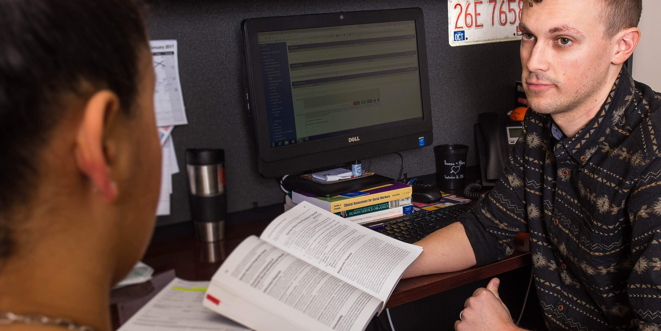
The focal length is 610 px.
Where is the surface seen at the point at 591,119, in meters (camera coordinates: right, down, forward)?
(0.48, -0.09, 1.11)

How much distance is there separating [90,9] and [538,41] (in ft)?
3.01

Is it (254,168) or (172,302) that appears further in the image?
(254,168)

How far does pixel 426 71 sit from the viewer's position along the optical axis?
1593 millimetres

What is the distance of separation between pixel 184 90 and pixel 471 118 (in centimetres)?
85

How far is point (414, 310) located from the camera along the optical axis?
5.98 ft

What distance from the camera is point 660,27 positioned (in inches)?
67.4

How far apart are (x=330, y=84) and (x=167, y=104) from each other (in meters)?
0.37

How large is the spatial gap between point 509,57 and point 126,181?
155cm

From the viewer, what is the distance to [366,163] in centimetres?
165

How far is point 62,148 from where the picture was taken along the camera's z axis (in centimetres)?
40

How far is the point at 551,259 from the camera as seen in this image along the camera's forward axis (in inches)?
48.2

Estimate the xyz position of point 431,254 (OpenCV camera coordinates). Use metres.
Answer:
(0.19, 0.17, 1.14)

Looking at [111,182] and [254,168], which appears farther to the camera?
[254,168]

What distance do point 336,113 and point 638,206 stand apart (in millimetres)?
727

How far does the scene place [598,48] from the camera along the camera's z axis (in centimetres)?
109

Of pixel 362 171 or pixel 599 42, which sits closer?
pixel 599 42

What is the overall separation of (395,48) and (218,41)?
440 mm

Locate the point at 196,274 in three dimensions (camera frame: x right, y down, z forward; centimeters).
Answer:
(-25, 20, 113)

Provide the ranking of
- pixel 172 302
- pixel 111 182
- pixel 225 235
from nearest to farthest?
pixel 111 182, pixel 172 302, pixel 225 235

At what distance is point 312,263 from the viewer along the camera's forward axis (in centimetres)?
102

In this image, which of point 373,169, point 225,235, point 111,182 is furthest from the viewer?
point 373,169

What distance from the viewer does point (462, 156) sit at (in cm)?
159
